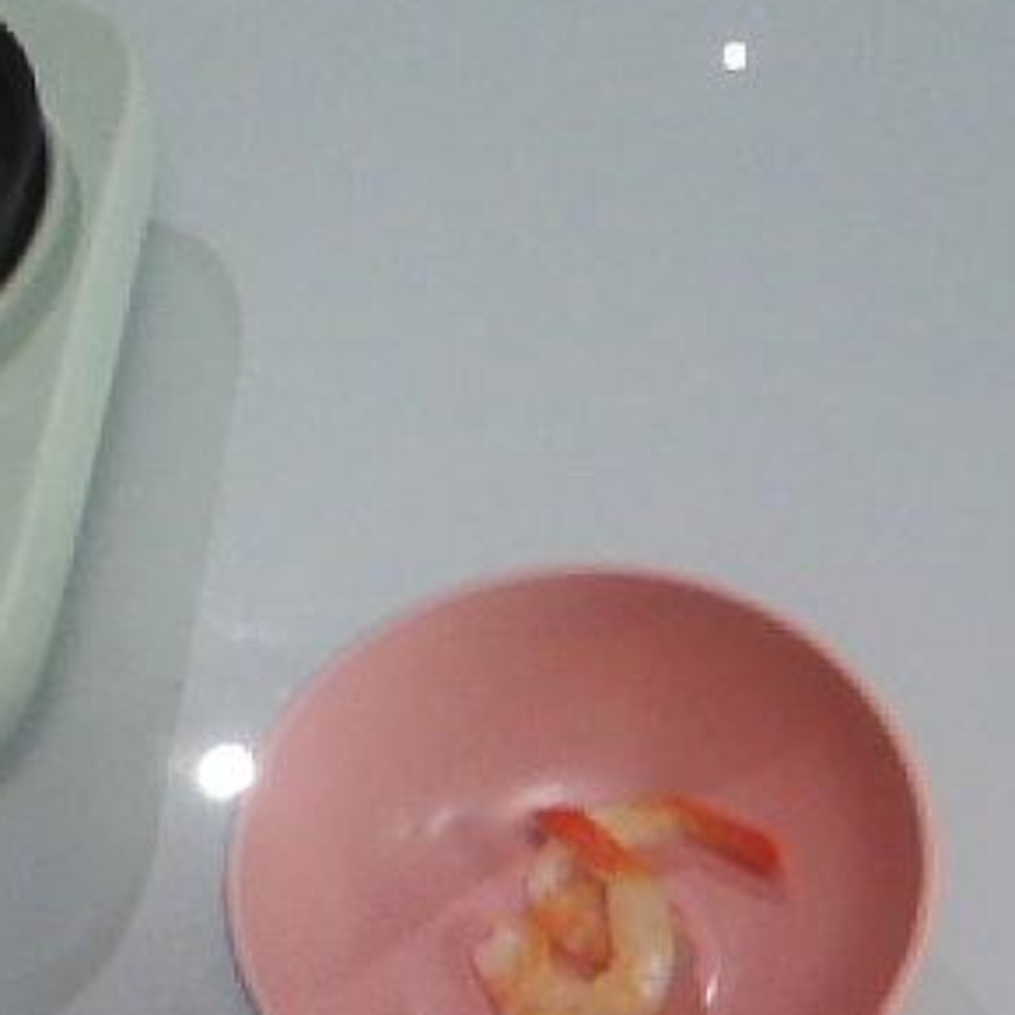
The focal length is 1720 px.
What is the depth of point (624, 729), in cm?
37.9
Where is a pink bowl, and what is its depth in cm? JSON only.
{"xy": [589, 684], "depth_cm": 37.5}
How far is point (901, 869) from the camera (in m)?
0.331
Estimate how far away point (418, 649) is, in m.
0.361
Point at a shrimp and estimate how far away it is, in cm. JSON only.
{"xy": [575, 1006], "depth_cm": 35.7}
